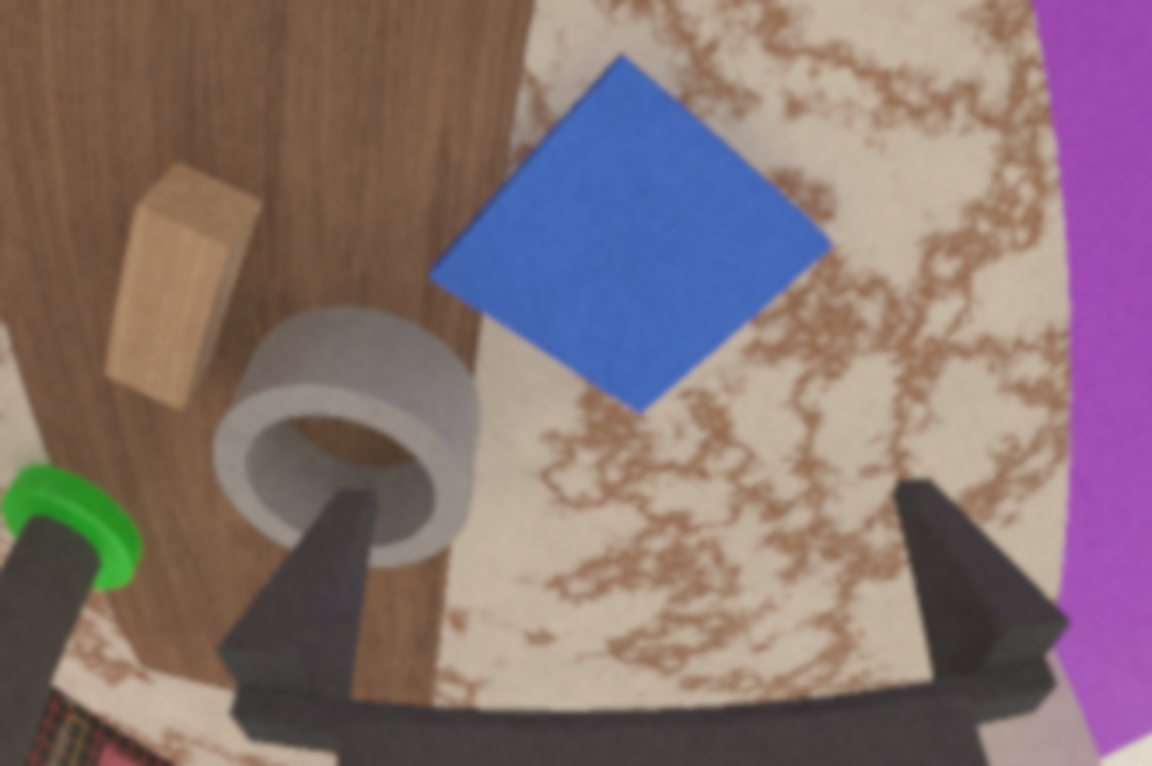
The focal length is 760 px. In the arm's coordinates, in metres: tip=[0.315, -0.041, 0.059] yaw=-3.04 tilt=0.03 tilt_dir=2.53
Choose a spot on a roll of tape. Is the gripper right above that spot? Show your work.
Roll of tape: at (365, 386)
Going straight down, the gripper lands at: (602, 169)
Gap right in the picture ≈ -0.082 m
Gap up in the picture ≈ -0.062 m
Picture right, in the arm's axes = (cos(yaw), sin(yaw)) = (cos(-3.04), sin(-3.04)) = (-0.995, -0.101)
Picture up, in the arm's axes = (-sin(yaw), cos(yaw)) = (0.101, -0.995)
Move = gap right * picture right + gap up * picture up = -0.082 * (-0.995, -0.101) + (-0.062) * (0.101, -0.995) = (0.075, 0.070) m
Target = tip + move = (0.315, -0.041) + (0.075, 0.070) = (0.390, 0.029) m
Length of the move = sqrt(0.075^2 + 0.070^2) = 0.103 m
Lined up (within 0.02 m)? 0.103 >= 0.02, so no
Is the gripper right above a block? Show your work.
Block: at (176, 281)
Going straight down, the gripper lands at: (602, 169)
Gap right in the picture ≈ -0.147 m
Gap up in the picture ≈ -0.025 m
Picture right, in the arm's axes = (cos(yaw), sin(yaw)) = (cos(-3.04), sin(-3.04)) = (-0.995, -0.101)
Picture up, in the arm's axes = (-sin(yaw), cos(yaw)) = (0.101, -0.995)
Move = gap right * picture right + gap up * picture up = -0.147 * (-0.995, -0.101) + (-0.025) * (0.101, -0.995) = (0.144, 0.040) m
Target = tip + move = (0.315, -0.041) + (0.144, 0.040) = (0.459, -0.001) m
Length of the move = sqrt(0.144^2 + 0.040^2) = 0.149 m
Lined up (within 0.02 m)? 0.149 >= 0.02, so no
